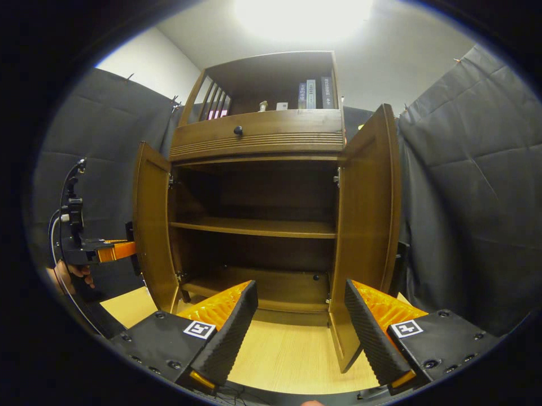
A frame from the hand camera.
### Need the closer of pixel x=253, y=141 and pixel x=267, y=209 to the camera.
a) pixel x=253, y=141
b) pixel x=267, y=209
a) pixel x=253, y=141

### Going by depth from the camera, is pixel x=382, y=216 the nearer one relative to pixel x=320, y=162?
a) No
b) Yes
b) Yes

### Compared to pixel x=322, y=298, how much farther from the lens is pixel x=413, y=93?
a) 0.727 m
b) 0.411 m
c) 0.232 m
b) 0.411 m

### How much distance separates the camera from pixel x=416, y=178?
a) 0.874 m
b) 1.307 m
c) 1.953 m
a) 0.874 m

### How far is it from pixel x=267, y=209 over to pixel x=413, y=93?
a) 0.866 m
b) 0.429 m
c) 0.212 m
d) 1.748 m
d) 1.748 m

